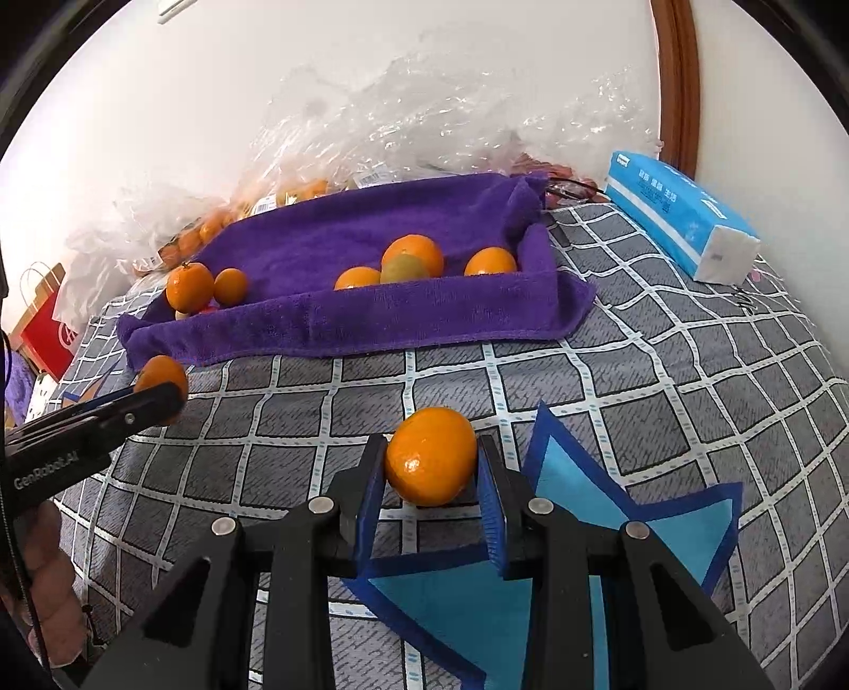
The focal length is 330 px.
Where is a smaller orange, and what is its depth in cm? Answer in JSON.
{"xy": [431, 455], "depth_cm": 10.3}
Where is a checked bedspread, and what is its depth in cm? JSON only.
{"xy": [664, 381], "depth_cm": 13.2}
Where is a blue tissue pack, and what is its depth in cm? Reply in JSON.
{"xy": [682, 221], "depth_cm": 18.4}
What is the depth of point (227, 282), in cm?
22.8
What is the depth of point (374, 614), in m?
0.088
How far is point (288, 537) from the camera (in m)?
0.063
